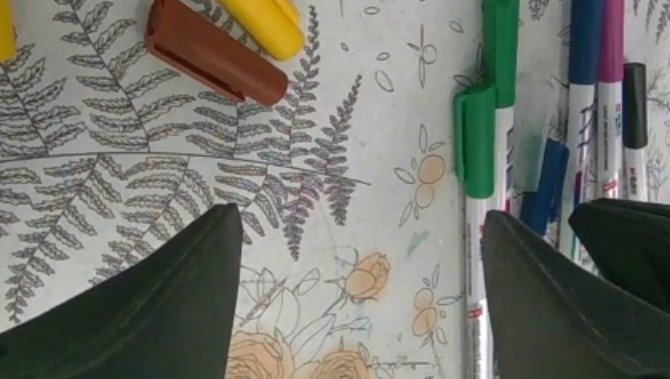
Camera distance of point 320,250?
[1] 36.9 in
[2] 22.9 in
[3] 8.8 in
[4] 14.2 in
3

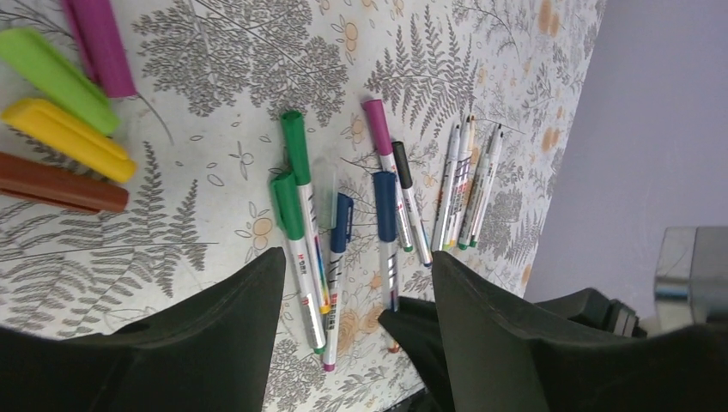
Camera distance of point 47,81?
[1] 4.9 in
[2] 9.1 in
1

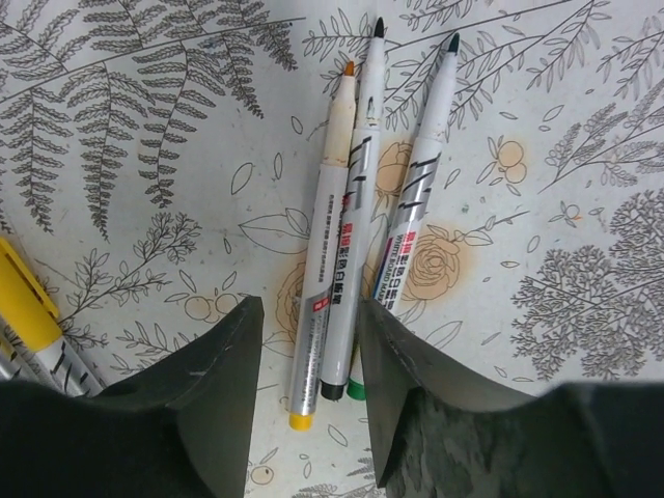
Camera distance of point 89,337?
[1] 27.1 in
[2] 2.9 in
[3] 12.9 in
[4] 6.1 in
4

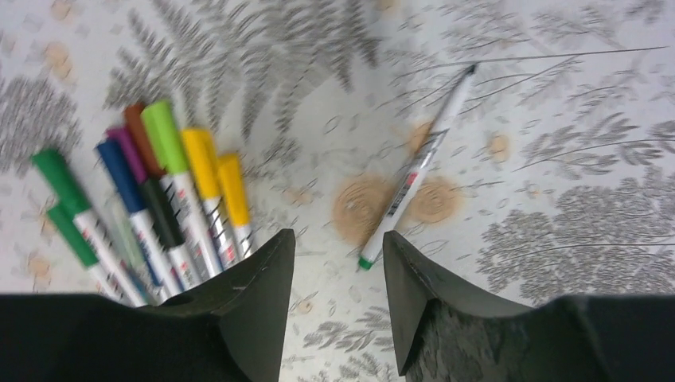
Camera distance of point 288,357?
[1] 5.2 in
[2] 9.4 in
2

